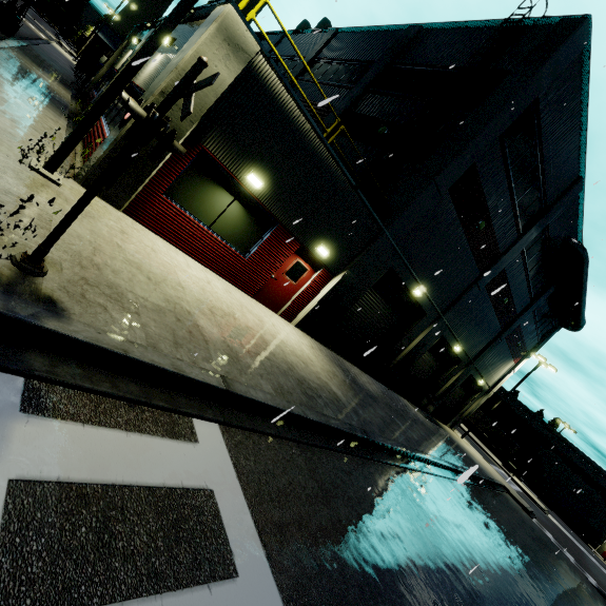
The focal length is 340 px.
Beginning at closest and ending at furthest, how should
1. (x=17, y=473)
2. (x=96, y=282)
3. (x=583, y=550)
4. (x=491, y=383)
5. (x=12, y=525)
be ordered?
(x=12, y=525) < (x=17, y=473) < (x=96, y=282) < (x=491, y=383) < (x=583, y=550)

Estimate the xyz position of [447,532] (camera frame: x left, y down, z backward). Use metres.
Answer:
(-3.51, 5.57, -8.39)

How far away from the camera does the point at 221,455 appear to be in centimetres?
423

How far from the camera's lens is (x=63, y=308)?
369 cm

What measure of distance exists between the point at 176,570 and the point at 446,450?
17.7 metres

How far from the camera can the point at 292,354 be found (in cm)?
941

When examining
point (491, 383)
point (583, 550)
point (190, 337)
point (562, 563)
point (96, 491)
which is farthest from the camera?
point (583, 550)

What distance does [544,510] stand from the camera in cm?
4050

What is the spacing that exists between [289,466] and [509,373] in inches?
1192

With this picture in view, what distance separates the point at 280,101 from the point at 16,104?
6584 mm

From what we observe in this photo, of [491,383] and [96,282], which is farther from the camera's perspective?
[491,383]

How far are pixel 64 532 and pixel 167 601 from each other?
2.90ft

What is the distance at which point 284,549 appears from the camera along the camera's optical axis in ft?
12.5

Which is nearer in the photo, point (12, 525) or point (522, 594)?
point (12, 525)

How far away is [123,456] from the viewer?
3.17 m

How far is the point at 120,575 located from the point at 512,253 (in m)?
20.3

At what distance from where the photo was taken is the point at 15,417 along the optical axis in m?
2.69

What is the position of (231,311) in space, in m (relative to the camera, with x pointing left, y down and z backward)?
(1.75, 0.19, -8.26)

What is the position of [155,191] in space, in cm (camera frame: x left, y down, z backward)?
(358, -273, -811)

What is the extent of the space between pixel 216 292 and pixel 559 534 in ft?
133

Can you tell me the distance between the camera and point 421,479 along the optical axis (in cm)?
1047

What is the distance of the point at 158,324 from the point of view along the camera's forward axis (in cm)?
502

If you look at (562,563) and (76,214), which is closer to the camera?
(76,214)
